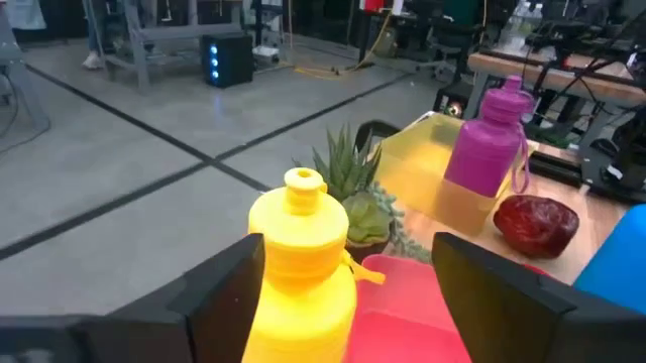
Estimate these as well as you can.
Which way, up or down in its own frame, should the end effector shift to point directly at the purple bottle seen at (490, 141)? Down.
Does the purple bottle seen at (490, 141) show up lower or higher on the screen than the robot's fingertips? Higher.
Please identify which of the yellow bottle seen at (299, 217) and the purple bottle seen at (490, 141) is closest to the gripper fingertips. The yellow bottle.
